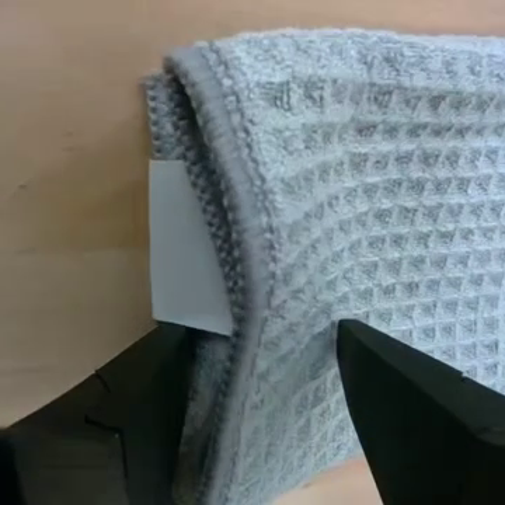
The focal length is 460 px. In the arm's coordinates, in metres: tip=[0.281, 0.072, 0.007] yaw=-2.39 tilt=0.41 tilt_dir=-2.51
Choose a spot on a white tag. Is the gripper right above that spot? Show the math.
White tag: pixel (185, 263)
Where the gripper would land: (264, 335)
Error right in the picture ≈ -0.019 m
Error up in the picture ≈ 0.022 m
Picture right, in the arm's axes = (cos(yaw), sin(yaw)) = (cos(-2.39), sin(-2.39)) = (-0.731, -0.683)
Picture up, in the arm's axes = (-sin(yaw), cos(yaw)) = (0.683, -0.731)
Move = error right × picture right + error up × picture up = -0.019 × (-0.731, -0.683) + 0.022 × (0.683, -0.731) = (0.029, -0.003) m
Target = tip + move = (0.281, 0.072) + (0.029, -0.003) = (0.310, 0.069) m
Distance to move = √(0.029² + (-0.003)²) = 0.029 m
Lined up (within 0.02 m)? 0.029 ≥ 0.02, so no
